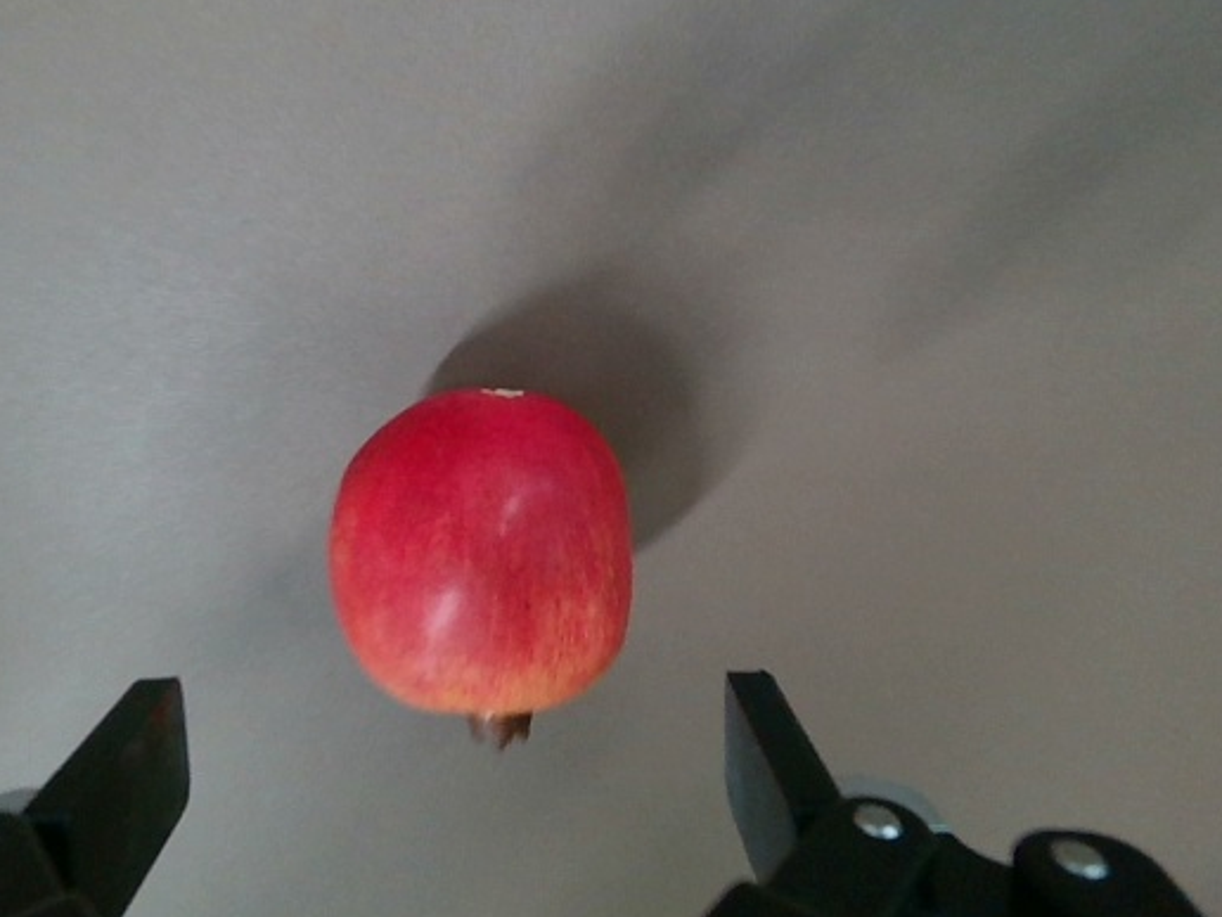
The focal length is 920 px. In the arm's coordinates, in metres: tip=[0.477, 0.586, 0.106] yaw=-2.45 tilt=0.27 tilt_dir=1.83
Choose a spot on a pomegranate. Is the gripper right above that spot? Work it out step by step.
Pomegranate: at (481, 536)
Spot straight below the gripper: (478, 600)
Error right in the image ≈ 0.000 m
Error up in the image ≈ 0.011 m
Image right, in the arm's axes = (cos(yaw), sin(yaw)) = (cos(-2.45), sin(-2.45)) = (-0.770, -0.638)
Image up, in the arm's axes = (-sin(yaw), cos(yaw)) = (0.638, -0.770)
Move = error right × image right + error up × image up = 0.000 × (-0.770, -0.638) + 0.011 × (0.638, -0.770) = (0.007, -0.008) m
New position = tip + move = (0.477, 0.586) + (0.007, -0.008) = (0.484, 0.578) m
Length of the move = √(0.007² + (-0.008)²) = 0.011 m
Lined up (within 0.02 m)? 0.011 < 0.02, so yes
